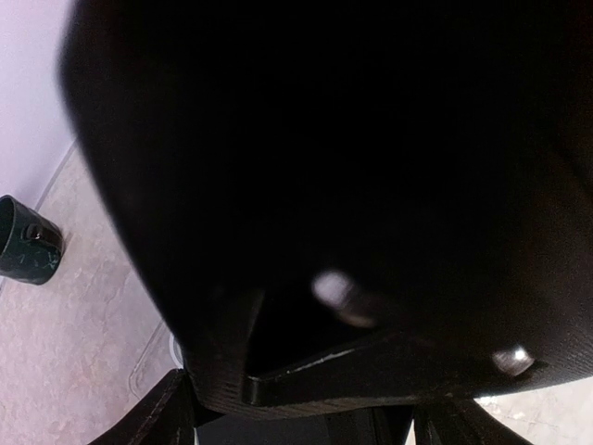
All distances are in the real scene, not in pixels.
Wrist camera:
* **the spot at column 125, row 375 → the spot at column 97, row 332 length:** 0.06 meters.
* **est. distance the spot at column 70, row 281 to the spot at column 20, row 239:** 0.08 meters.
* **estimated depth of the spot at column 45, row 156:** 0.38 meters.
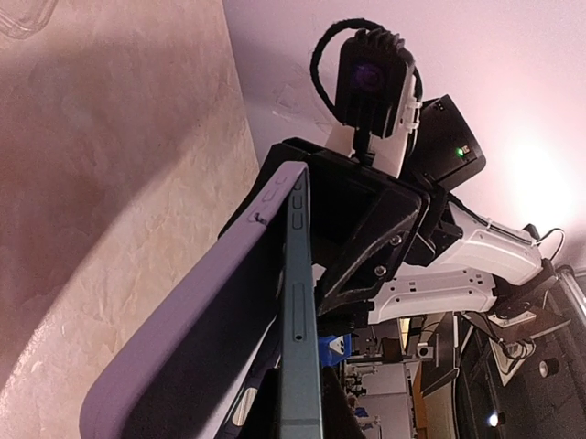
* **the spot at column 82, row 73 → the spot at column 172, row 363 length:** 0.16 meters.
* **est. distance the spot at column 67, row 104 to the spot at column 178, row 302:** 0.13 meters.
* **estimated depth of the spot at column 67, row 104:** 0.13 meters.
